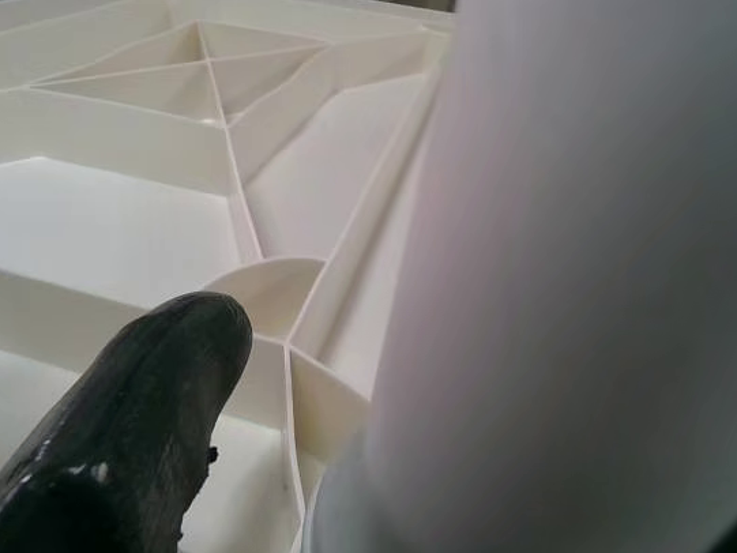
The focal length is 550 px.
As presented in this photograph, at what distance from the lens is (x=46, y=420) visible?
0.202 feet

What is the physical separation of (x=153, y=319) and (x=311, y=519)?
0.120ft

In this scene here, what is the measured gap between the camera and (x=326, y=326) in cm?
14.0

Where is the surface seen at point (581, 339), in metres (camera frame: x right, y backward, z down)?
(0.025, -0.066, 0.008)

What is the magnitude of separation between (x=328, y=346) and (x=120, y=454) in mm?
81

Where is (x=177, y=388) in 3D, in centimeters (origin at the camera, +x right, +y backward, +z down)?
(-2.4, -6.9, 1.4)

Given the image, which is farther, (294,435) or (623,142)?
(294,435)

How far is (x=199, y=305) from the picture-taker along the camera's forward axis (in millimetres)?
83

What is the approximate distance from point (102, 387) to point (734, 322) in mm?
73

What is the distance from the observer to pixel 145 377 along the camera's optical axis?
66 millimetres

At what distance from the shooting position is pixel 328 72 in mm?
313

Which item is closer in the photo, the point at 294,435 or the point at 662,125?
the point at 662,125

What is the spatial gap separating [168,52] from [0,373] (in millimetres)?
271

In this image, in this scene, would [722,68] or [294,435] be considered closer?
[722,68]

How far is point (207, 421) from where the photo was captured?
7.4 centimetres

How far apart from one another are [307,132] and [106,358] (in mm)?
209

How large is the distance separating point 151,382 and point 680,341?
0.064 meters

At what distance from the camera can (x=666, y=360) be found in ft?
0.225

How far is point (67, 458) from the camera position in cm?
5.7

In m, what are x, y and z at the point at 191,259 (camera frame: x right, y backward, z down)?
(-0.055, -0.166, -0.005)

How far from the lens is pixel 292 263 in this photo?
0.141 meters
